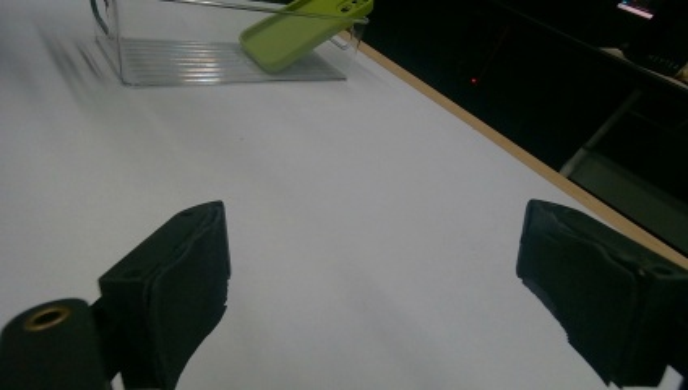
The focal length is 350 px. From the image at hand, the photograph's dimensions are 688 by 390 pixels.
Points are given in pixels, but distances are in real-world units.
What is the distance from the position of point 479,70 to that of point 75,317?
6.767 ft

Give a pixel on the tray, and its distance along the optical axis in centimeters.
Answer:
(202, 65), 33.7 centimeters

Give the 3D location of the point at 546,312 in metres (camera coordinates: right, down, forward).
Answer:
(0.139, 0.081, 0.240)

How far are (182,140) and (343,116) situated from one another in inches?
6.48

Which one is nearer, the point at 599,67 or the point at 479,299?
the point at 479,299

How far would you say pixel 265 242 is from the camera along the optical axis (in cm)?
21.2

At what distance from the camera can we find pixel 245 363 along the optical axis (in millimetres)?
157

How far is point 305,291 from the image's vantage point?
0.639 ft

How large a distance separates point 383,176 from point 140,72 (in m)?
0.228

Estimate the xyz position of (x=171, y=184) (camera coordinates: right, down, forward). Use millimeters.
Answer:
(-109, -7, 223)

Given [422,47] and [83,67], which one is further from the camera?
[422,47]

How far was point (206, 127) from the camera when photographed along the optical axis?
0.916ft

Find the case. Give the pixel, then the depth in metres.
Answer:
(304, 31), 0.372 metres

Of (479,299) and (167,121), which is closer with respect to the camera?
(479,299)

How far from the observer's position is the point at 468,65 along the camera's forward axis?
1.819 m

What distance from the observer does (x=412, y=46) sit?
1.534m

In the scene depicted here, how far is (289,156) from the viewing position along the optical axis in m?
0.284

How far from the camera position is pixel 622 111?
4.281 feet

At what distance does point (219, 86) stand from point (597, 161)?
1.599 metres
